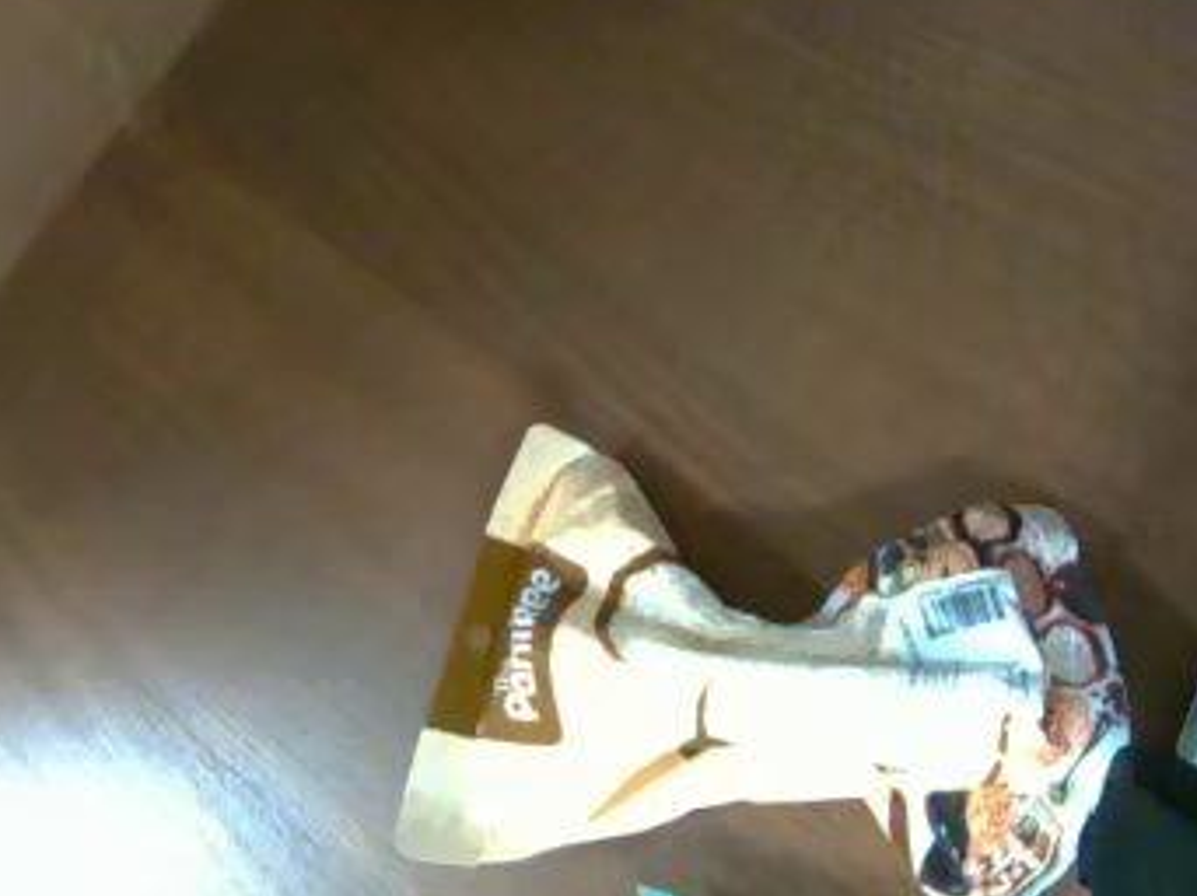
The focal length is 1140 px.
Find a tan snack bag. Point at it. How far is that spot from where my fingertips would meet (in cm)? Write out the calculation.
Where the fingertips would meet: at (522, 819), depth ≈ 9.5 cm
Tan snack bag: at (638, 708), depth ≈ 36.0 cm
Forward = object depth - fingertip depth = 36.0 - 9.5 = 26.5 cm
Right of the fingertips ≈ 3.4 cm
Down from the fingertips ≈ 5.9 cm
Distance = √(forward² + right² + down²) = √(26.5² + 3.4² + 5.9²) = 27.4 cm
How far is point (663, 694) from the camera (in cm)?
35.8
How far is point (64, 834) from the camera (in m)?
0.470
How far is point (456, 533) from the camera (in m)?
0.444
